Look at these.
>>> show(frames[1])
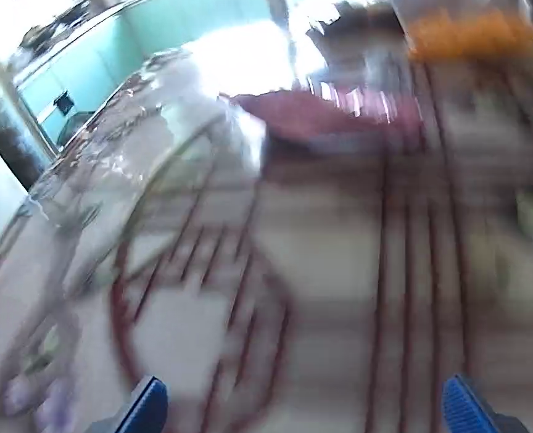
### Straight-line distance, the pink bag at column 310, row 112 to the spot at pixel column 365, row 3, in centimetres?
33.0 centimetres

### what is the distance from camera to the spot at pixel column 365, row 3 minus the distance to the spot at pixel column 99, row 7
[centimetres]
-207.5 centimetres

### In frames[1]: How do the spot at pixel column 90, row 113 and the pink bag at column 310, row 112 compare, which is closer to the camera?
The pink bag at column 310, row 112

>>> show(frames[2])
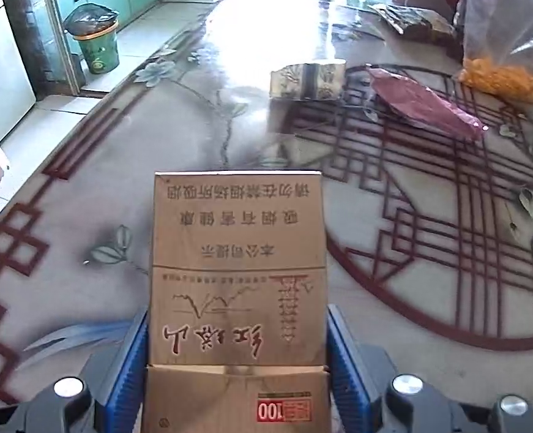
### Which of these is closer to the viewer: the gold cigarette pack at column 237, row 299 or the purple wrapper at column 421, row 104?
The gold cigarette pack

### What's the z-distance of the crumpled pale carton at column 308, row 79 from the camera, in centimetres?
39.8 centimetres

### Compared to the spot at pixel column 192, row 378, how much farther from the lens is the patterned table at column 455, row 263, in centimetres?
20.0 centimetres

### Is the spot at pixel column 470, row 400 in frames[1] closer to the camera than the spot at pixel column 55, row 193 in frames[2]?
Yes

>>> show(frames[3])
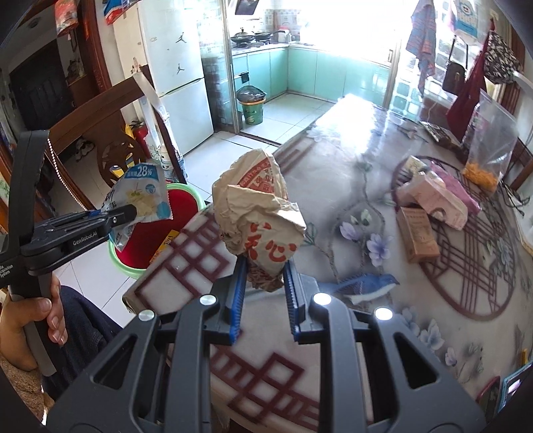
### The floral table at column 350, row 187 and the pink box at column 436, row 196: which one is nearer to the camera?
The pink box

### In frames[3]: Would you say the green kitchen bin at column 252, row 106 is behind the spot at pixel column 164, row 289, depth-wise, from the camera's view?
Yes

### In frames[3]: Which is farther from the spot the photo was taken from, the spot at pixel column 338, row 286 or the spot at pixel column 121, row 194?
The spot at pixel column 338, row 286

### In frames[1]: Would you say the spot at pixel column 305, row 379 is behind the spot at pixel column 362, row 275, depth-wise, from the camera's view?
No

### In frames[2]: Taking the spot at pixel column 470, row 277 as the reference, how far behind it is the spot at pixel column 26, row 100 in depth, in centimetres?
130.8 centimetres

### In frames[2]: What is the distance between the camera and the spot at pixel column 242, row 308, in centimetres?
10.7 centimetres

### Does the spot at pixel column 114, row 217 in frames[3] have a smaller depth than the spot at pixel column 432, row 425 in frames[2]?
No

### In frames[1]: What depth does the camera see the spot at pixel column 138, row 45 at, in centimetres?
259.1 centimetres

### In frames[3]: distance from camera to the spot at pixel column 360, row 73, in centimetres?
188.9 centimetres

